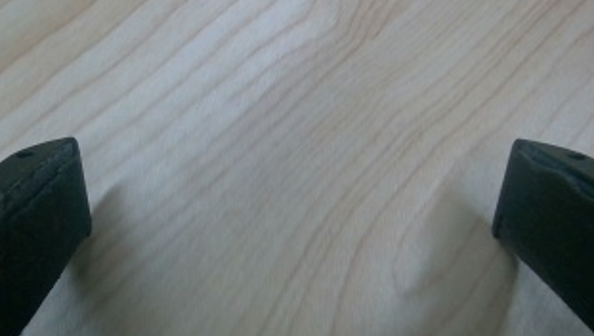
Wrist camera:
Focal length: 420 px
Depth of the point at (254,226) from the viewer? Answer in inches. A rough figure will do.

4 inches

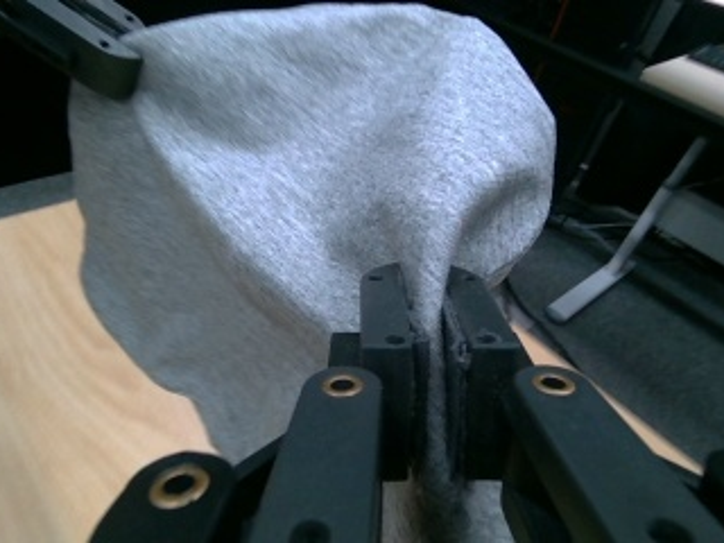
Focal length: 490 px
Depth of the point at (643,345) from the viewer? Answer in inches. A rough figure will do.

59 inches

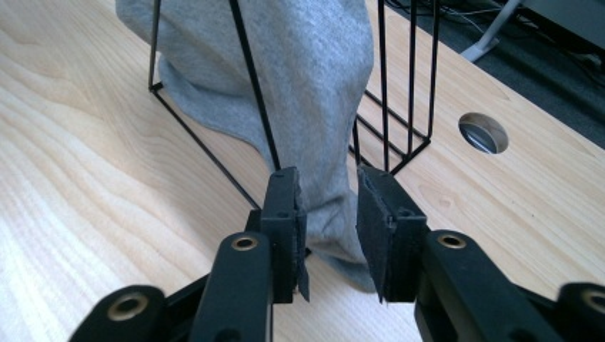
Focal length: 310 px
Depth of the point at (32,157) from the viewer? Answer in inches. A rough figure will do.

9 inches

